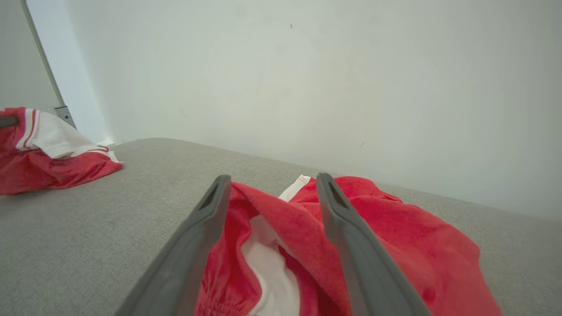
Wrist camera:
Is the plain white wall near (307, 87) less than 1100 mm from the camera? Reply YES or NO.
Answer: YES.
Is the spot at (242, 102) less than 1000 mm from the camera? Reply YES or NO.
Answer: YES.
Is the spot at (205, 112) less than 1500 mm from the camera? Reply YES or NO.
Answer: YES.
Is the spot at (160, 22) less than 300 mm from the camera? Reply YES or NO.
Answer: NO.
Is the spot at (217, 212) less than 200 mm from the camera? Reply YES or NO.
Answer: YES.
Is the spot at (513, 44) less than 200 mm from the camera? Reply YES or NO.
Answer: NO.
